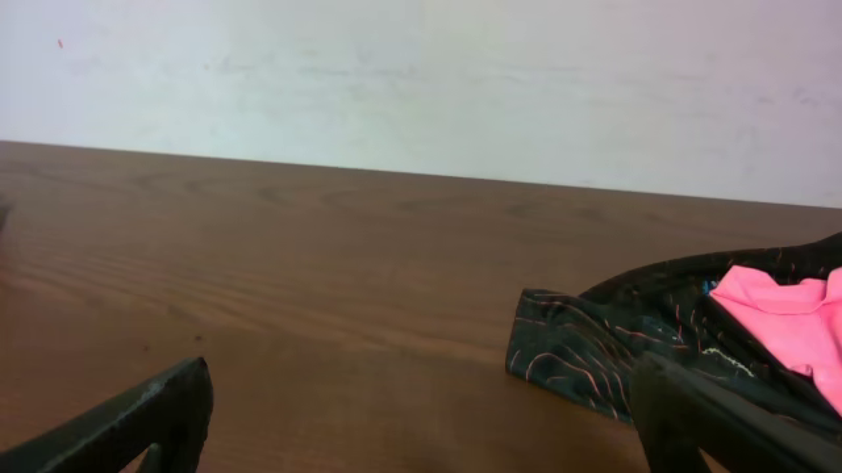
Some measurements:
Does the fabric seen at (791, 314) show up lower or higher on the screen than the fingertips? higher
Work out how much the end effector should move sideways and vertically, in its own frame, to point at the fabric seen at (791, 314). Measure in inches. right by 12.1 inches; down by 5.3 inches
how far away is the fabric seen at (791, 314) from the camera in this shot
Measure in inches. 13.7 inches
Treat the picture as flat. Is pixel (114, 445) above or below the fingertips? below
